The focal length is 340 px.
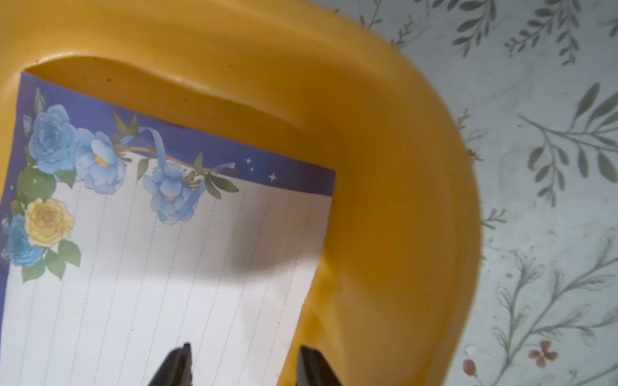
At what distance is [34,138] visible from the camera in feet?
0.341

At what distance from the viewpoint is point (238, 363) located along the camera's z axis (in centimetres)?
13.7

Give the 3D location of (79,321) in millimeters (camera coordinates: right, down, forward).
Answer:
(-89, 47, 118)

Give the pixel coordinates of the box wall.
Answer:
(380, 246)

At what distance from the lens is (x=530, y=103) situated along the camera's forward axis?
15.1 centimetres

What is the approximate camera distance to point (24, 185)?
107mm

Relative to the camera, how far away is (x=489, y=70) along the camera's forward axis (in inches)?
5.72

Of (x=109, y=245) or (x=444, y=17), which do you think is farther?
(x=444, y=17)

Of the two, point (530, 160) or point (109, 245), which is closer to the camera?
point (109, 245)

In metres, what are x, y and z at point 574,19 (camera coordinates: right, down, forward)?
(0.101, -0.063, 0.148)

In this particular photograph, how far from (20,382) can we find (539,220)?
0.222 meters

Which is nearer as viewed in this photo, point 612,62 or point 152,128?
point 152,128

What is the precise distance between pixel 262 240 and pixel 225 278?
0.020 metres

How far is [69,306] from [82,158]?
54mm

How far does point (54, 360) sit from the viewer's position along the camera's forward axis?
0.391 ft

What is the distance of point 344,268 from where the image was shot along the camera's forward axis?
0.427 ft

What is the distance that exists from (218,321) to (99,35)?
0.107 metres

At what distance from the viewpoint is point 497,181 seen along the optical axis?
0.155 meters
